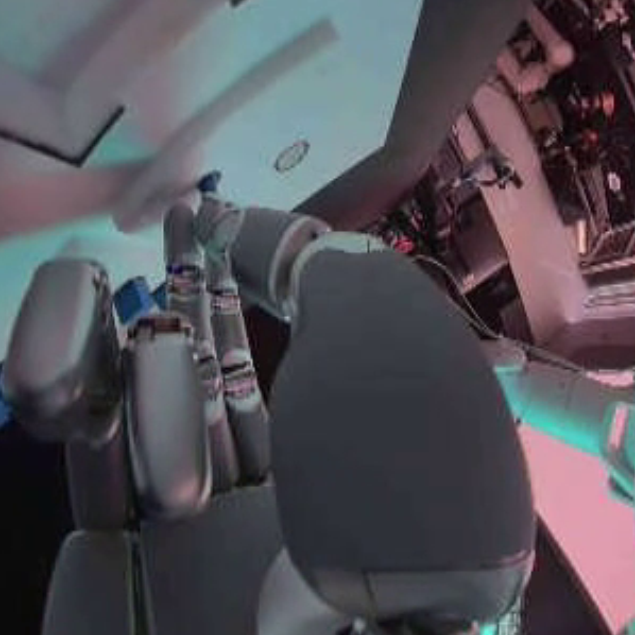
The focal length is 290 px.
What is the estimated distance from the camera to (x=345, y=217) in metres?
0.44

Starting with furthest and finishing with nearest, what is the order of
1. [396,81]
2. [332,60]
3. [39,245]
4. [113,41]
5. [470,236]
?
[470,236], [396,81], [332,60], [39,245], [113,41]

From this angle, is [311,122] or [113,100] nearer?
[113,100]

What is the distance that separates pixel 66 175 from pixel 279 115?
0.297 ft

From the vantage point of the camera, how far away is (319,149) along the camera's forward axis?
0.17 metres

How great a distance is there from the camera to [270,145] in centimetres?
13.4

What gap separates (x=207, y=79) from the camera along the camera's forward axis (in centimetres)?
7.5

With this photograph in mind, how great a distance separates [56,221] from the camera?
75 millimetres

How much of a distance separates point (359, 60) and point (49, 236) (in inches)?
5.87

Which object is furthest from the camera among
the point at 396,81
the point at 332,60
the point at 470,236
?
the point at 470,236

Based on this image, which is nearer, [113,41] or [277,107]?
[113,41]

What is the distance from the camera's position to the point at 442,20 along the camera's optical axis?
118 mm

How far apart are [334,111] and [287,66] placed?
0.190 ft

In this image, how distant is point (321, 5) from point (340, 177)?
182 mm

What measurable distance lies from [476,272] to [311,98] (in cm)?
160.9

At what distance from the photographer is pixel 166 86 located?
0.07 metres

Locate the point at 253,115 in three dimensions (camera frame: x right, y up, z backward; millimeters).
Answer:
(-25, 67, -105)

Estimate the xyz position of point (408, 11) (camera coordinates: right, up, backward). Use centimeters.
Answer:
(4.5, 11.1, -9.9)

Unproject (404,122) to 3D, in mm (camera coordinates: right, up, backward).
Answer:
(80, 138, -227)

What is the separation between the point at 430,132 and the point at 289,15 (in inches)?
11.24

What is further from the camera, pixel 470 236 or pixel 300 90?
pixel 470 236

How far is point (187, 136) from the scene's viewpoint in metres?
0.09

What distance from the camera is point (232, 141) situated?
111mm
